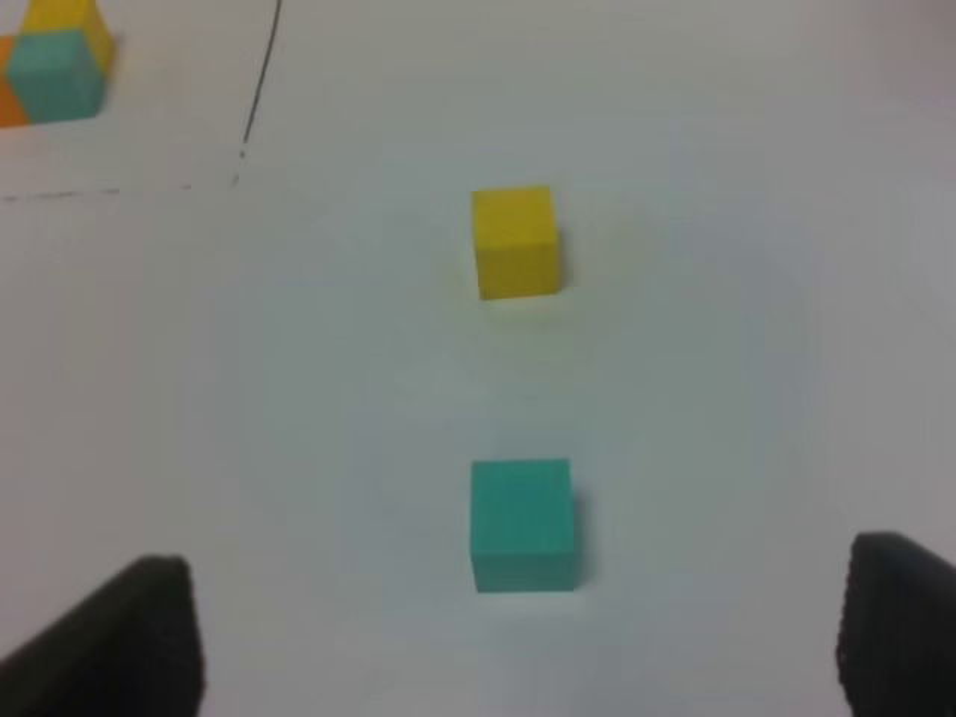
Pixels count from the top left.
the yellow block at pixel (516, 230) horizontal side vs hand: Right
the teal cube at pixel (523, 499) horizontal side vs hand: Right
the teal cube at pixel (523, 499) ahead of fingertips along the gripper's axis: 188 mm
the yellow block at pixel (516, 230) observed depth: 409 mm
